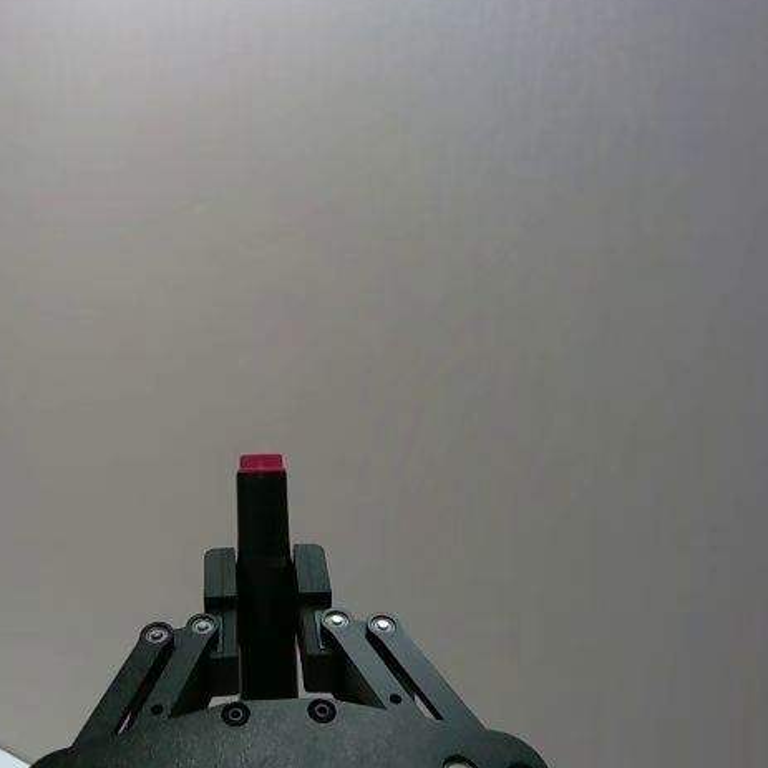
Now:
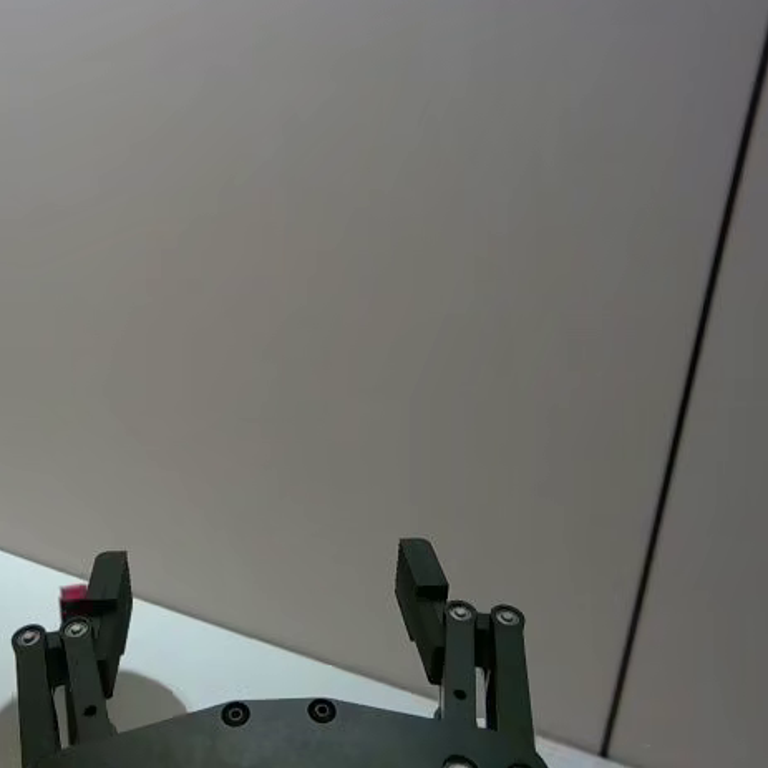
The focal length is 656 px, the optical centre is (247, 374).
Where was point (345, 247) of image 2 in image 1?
[475, 436]
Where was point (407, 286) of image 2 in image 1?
[549, 482]
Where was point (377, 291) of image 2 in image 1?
[513, 486]
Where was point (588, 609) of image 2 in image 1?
out of view
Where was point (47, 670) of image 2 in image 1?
on the gripper
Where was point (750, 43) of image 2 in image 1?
out of view
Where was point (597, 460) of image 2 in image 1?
out of view
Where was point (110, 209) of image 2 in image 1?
[212, 384]
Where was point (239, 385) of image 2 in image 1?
[343, 586]
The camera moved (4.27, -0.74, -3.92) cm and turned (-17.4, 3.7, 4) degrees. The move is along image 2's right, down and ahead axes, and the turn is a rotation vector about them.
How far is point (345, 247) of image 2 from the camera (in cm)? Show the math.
Match in image 1: (475, 436)
Lens distortion: small
Without the rotation = (475, 436) rotated by (17.4, -3.7, -4) degrees = (429, 221)
Shift in x = 429 - 345 = 84 px
Pixels from centre = 429 - 247 = 182 px
Depth = (focal length · move right - pixels from centre · move ahead) / shift = (656 · 4.27 - 182 · (-3.92)) / 84 = (2801.12 - (-713.44)) / 84 = 3514.56 / 84 = 41.8 cm
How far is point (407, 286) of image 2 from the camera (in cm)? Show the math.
Match in image 1: (549, 482)
Lens distortion: small
Without the rotation = (549, 482) rotated by (17.4, -3.7, -4) degrees = (499, 262)
Shift in x = 499 - 407 = 92 px
Pixels from centre = 499 - 247 = 252 px
Depth = (focal length · move right - pixels from centre · move ahead) / shift = (656 · 4.27 - 252 · (-3.92)) / 92 = (2801.12 - (-987.84)) / 92 = 3788.96 / 92 = 41.2 cm
